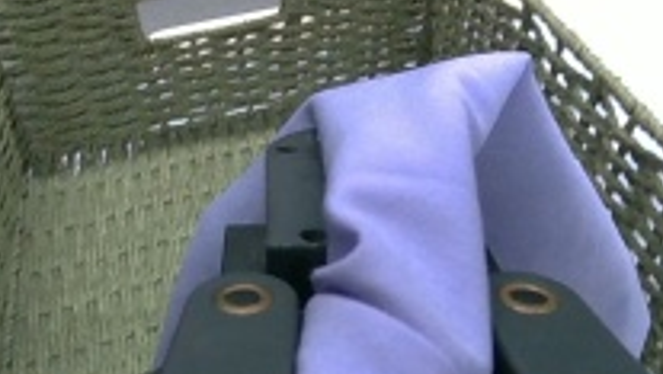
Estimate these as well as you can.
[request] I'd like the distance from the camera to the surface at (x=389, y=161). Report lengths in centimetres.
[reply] 9 centimetres
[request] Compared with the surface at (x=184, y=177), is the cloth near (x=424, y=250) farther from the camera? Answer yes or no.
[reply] No
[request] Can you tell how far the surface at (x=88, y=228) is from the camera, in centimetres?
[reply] 37 centimetres
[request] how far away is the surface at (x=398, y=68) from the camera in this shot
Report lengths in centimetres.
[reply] 43 centimetres
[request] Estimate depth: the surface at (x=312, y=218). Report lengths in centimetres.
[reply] 9 centimetres
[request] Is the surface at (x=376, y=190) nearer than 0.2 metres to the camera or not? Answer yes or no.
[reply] Yes
